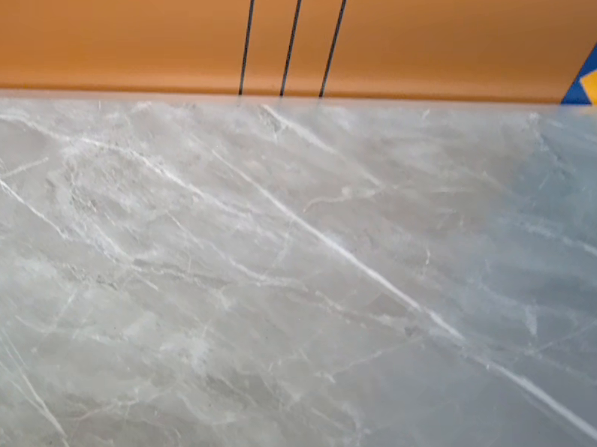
Input: Tell me how far into the scene pixel (92,5) sits, measured from the camera.
(A) 1317 millimetres (B) 737 millimetres (C) 412 millimetres
Output: C
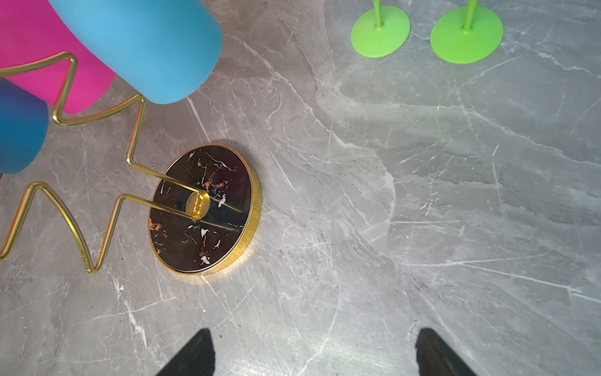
Input: Tell me how far into the scene pixel (148,373) sits, measured from the camera.
(A) 498 millimetres (B) 324 millimetres
Output: B
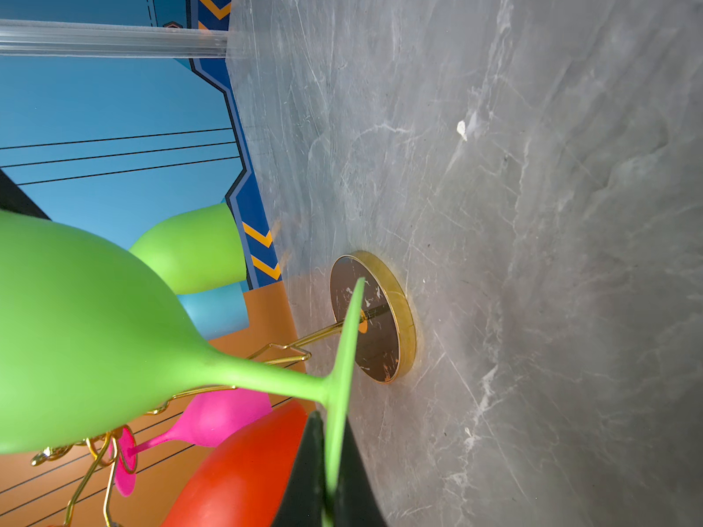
Input: Tell me how far into the scene pixel (627,399) sits, measured from the camera.
(A) 176 millimetres (B) 81 millimetres (C) 120 millimetres (D) 55 millimetres
Output: A
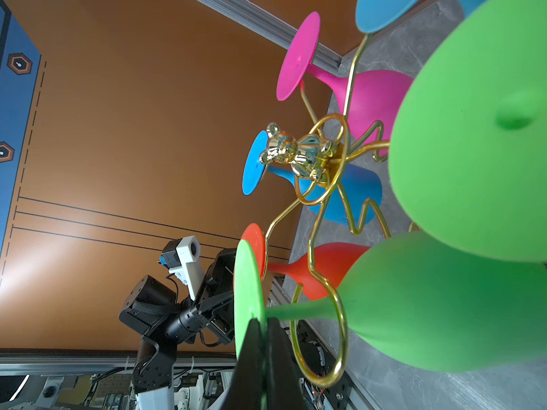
Input: Tell me how far into the scene pixel (35,361) sits, measured from the camera.
(A) 1006 millimetres (B) 579 millimetres
Output: B
